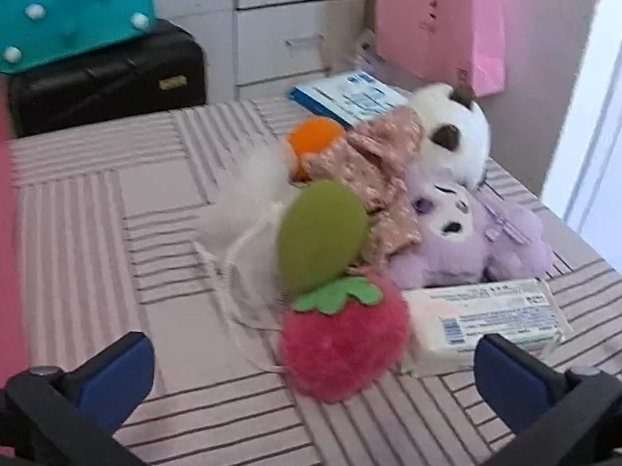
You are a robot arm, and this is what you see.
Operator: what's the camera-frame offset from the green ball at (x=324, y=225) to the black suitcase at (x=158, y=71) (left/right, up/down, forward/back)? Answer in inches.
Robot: left: 10.4 inches, then up: 9.7 inches, then forward: 24.9 inches
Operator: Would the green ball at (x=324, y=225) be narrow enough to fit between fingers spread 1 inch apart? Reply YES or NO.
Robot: NO
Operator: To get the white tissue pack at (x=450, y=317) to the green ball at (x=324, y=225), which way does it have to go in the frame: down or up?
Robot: up
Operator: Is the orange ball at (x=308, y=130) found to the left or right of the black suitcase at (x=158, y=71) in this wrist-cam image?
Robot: right
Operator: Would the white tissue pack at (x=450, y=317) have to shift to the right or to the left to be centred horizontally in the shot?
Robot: left
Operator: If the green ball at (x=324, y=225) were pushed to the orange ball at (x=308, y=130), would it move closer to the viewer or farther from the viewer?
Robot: farther
